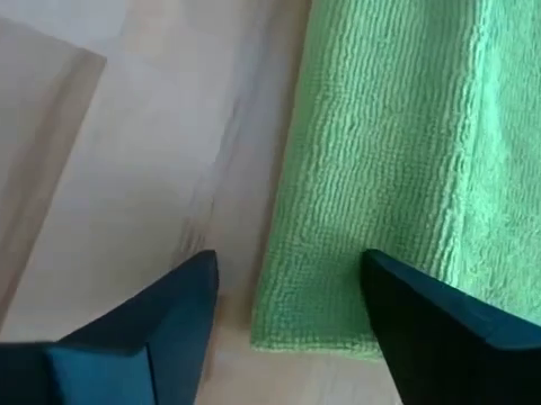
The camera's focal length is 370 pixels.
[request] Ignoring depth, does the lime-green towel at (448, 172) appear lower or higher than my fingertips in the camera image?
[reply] higher
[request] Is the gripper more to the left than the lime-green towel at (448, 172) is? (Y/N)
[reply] Y
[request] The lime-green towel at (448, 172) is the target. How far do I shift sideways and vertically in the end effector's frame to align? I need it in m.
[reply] 0.047 metres to the right / 0.026 metres up
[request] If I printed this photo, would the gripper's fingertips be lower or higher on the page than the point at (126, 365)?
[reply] higher
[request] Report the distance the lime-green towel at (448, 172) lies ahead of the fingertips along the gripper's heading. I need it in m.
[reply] approx. 0.011 metres
